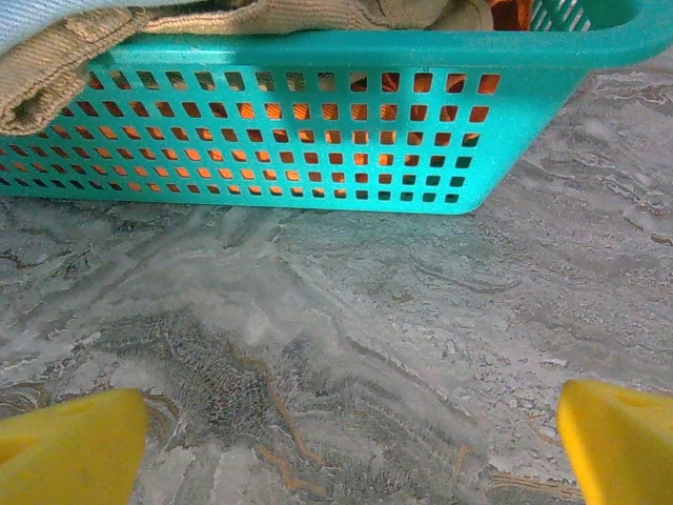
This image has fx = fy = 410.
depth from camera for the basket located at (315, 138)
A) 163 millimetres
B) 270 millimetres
A) 163 millimetres
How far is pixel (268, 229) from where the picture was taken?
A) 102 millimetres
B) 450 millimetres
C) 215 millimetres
C) 215 millimetres
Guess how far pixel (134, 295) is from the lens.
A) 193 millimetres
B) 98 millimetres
A) 193 millimetres
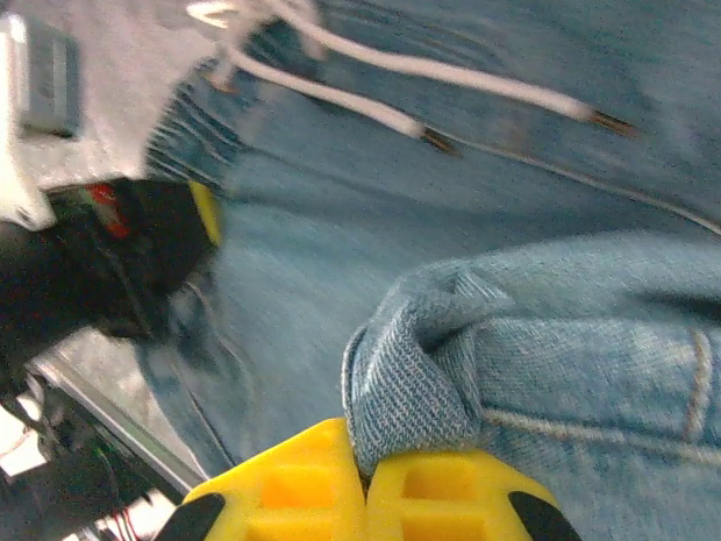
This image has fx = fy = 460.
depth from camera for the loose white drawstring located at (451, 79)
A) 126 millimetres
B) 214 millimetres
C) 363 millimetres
B) 214 millimetres
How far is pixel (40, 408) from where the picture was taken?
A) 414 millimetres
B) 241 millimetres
A) 414 millimetres
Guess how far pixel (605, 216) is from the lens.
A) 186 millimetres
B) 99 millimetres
A) 186 millimetres
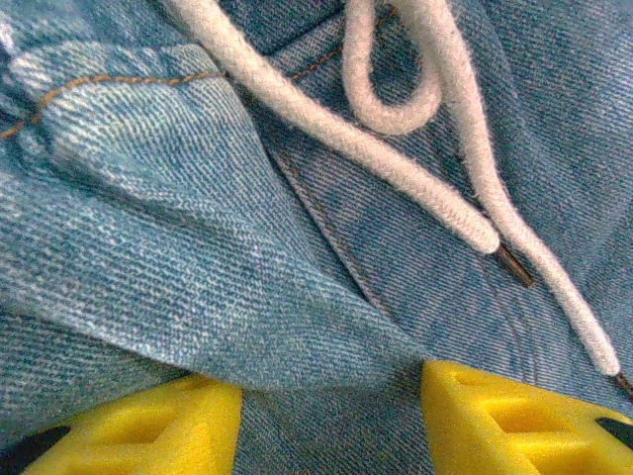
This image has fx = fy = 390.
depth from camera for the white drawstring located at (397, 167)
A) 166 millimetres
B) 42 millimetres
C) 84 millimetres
C) 84 millimetres
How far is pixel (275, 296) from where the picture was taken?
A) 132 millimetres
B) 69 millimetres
B) 69 millimetres
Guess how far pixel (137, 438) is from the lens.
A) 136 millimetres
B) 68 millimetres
B) 68 millimetres
